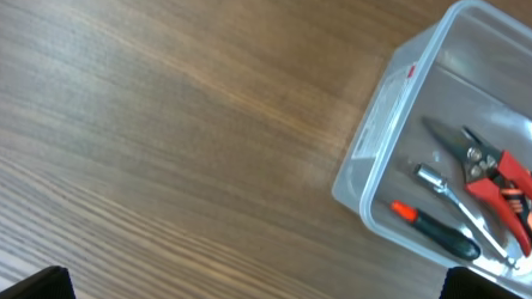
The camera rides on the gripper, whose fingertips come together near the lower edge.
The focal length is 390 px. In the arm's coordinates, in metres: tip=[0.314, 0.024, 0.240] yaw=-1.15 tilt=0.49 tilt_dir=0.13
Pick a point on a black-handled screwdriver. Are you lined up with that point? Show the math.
Black-handled screwdriver: at (449, 238)
Spot straight below the gripper: (215, 188)
Error right in the picture: about 0.218 m
Error up in the picture: about -0.047 m
Picture right, in the arm's axes = (cos(yaw), sin(yaw)) = (cos(-1.15), sin(-1.15)) = (0.408, -0.913)
Picture up, in the arm's axes = (-sin(yaw), cos(yaw)) = (0.913, 0.408)
Move = error right * picture right + error up * picture up = 0.218 * (0.408, -0.913) + (-0.047) * (0.913, 0.408) = (0.046, -0.218) m
Goal = tip + move = (0.314, 0.024) + (0.046, -0.218) = (0.360, -0.194) m
Length of the move = sqrt(0.046^2 + (-0.218)^2) = 0.223 m
Lined up (within 0.02 m)? 0.223 >= 0.02, so no
